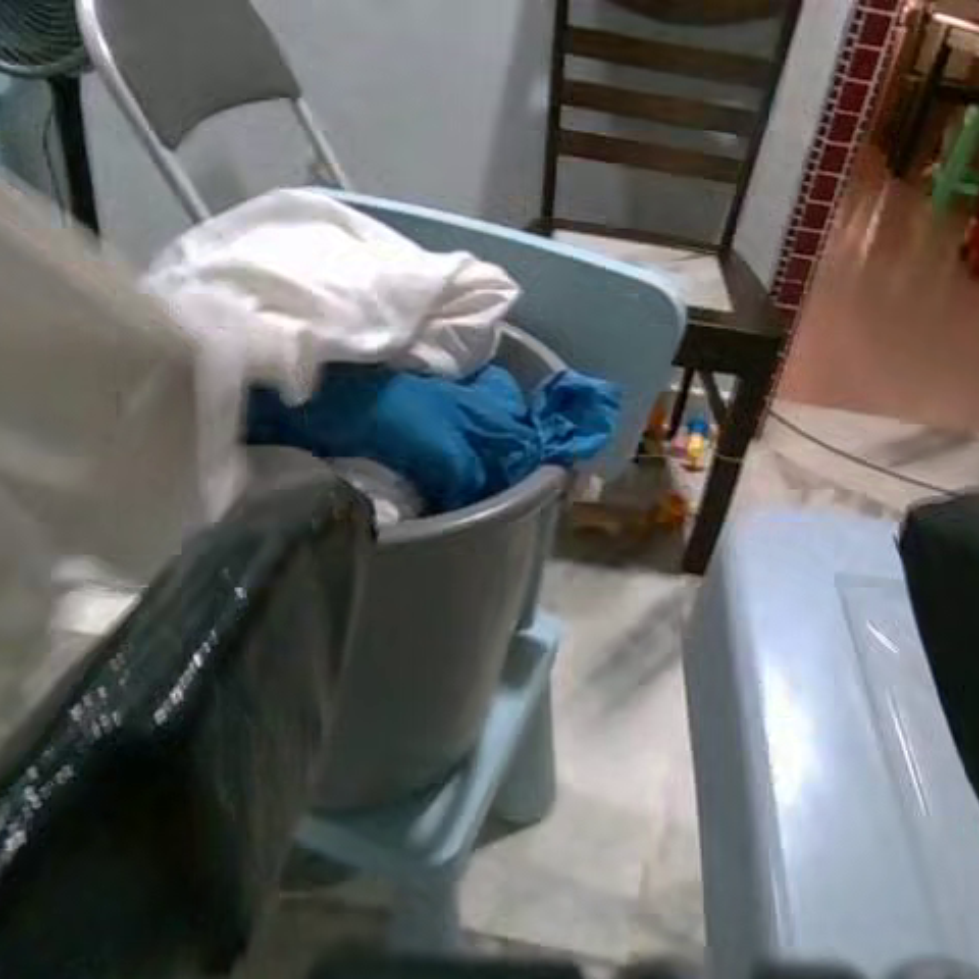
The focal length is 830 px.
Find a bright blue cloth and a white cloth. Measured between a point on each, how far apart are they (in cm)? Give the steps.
Bright blue cloth: at (461, 439), depth ≈ 45.5 cm
White cloth: at (290, 284), depth ≈ 41.3 cm
Gap across the image ≈ 11.0 cm
Depth gap = 45.5 − 41.3 = 4.2 cm
Straight-line distance = √(gap across the image² + depth gap²) = √(11.0² + 4.2²) = 11.8 cm
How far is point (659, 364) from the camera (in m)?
0.637
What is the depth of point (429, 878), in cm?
59.9
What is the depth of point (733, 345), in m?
1.076
